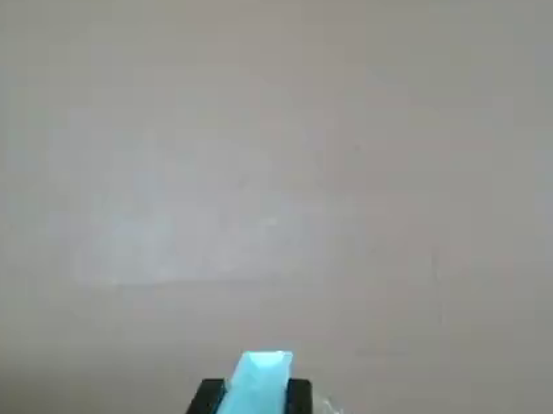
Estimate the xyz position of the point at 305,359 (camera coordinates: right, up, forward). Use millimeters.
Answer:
(24, -127, 420)

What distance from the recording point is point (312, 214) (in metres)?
0.456

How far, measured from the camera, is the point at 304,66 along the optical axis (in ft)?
1.642

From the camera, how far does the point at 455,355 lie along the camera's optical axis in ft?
1.344

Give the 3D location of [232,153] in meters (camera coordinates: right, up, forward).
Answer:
(-0.040, 0.049, 0.481)

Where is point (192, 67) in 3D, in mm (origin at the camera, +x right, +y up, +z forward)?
(-82, 135, 512)

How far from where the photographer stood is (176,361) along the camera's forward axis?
430 mm

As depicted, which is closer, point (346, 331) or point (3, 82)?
point (346, 331)

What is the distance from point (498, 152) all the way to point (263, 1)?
0.890 ft

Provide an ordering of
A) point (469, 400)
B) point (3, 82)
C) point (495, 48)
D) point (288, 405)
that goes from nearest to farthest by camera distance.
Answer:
point (288, 405)
point (469, 400)
point (495, 48)
point (3, 82)

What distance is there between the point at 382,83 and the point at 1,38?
0.392 m

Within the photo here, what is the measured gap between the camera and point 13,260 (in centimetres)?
47.1

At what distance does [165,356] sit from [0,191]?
22.9 centimetres

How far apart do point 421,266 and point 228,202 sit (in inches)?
7.04

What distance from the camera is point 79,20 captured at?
54.1 cm

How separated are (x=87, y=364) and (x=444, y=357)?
0.303m

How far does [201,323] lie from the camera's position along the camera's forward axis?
0.437 metres

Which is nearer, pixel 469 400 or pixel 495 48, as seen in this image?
pixel 469 400

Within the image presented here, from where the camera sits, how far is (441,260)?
17.06 inches

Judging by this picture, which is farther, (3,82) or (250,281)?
(3,82)

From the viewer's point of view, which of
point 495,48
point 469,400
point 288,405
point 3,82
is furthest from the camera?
point 3,82

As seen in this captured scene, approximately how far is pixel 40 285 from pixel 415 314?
0.333 metres

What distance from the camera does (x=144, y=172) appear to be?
48.4 centimetres
